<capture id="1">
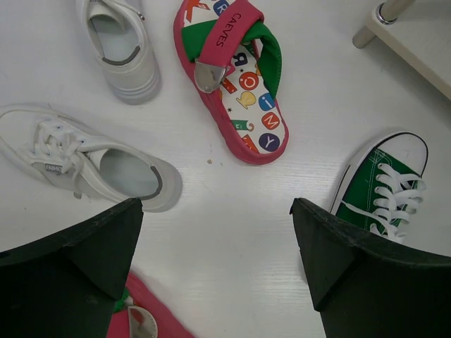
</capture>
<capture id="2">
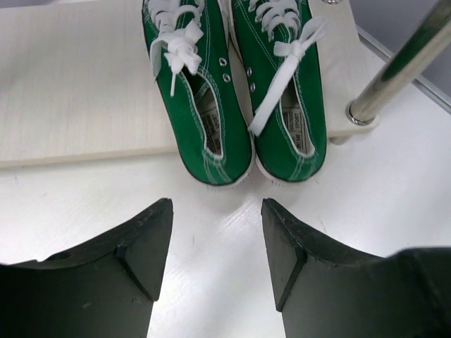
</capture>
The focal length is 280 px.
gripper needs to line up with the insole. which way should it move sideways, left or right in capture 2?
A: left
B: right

B

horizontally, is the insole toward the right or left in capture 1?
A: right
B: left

B

